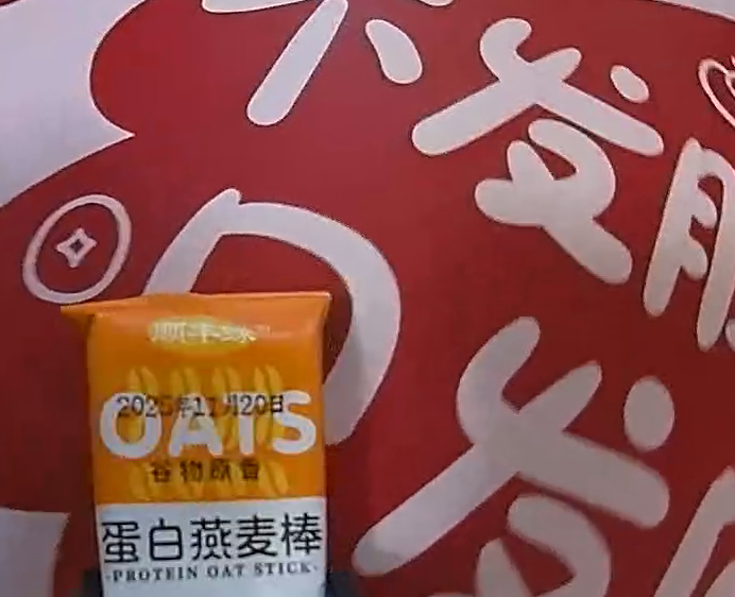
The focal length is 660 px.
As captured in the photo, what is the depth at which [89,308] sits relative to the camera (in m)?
0.108

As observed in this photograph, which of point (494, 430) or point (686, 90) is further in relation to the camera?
point (686, 90)

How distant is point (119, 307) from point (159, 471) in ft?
0.099

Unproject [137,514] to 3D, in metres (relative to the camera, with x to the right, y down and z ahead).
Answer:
(-0.037, 0.035, 0.097)

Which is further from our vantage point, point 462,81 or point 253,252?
point 462,81

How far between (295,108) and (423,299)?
0.060 meters

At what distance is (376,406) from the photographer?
0.450 feet

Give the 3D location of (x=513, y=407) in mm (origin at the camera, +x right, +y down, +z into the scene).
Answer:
(33, 23, 141)

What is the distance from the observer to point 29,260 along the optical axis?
14.1cm

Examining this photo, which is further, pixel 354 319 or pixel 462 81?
pixel 462 81

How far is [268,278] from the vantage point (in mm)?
145

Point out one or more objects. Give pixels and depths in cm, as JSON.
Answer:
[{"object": "orange oat bar", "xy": [215, 539], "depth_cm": 9.9}]

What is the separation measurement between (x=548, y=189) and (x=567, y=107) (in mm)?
31

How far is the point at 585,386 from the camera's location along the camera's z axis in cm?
14.5

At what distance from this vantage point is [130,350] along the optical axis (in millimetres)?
105

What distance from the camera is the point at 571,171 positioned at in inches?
6.55

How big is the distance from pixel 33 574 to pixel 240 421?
2.43 inches

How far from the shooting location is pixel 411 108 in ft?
0.549
